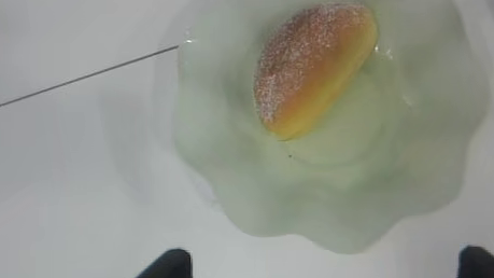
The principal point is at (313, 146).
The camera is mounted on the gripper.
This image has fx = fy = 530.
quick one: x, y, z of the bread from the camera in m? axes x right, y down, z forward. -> 0.000, -0.053, 0.361
